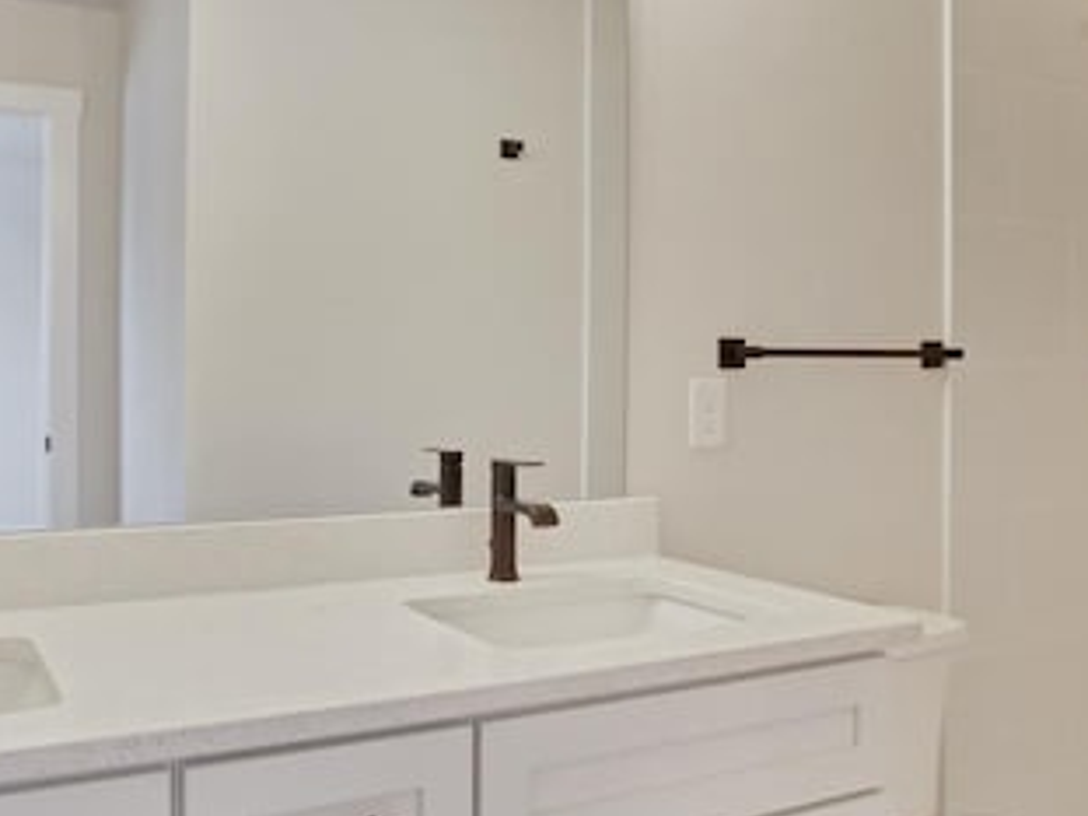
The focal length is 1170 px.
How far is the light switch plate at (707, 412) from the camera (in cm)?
201.2
